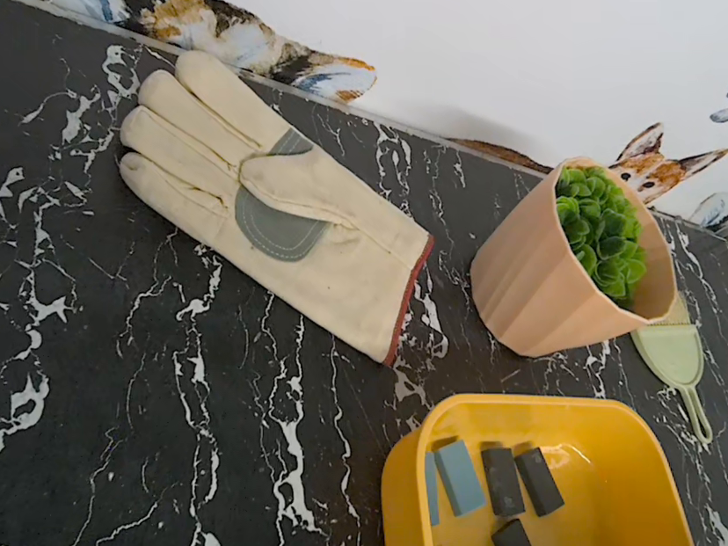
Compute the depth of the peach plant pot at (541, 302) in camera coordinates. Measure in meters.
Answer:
Approximately 0.446 meters.
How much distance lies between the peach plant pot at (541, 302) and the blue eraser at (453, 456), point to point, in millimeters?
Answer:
Somewhere around 125 millimeters.
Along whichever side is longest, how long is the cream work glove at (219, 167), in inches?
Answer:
Roughly 9.5 inches at its longest.
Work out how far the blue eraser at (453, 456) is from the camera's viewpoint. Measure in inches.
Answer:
About 16.6 inches from the camera.
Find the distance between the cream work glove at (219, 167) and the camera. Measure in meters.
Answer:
0.424 meters or so.
